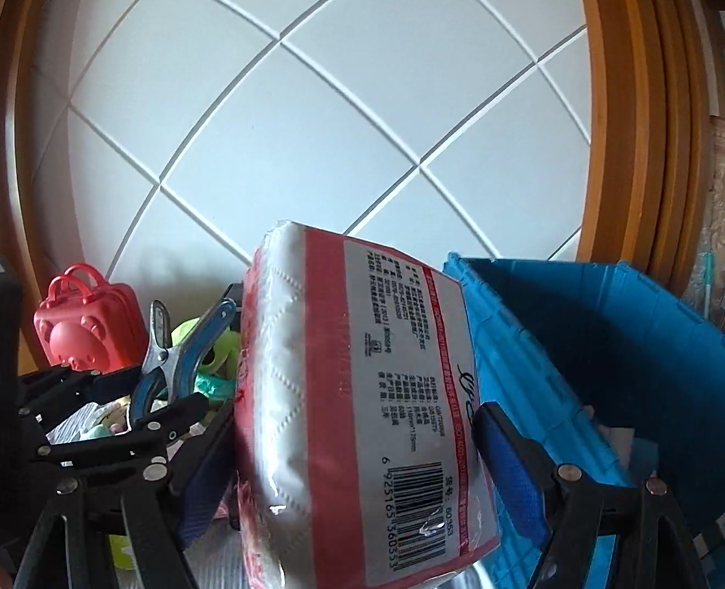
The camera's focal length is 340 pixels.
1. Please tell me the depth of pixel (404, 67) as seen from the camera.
Around 0.600 meters.
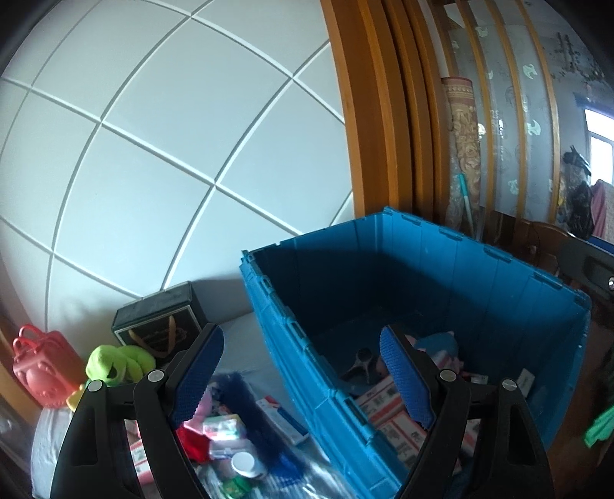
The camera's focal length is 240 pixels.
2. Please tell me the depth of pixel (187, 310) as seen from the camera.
Around 0.574 meters.
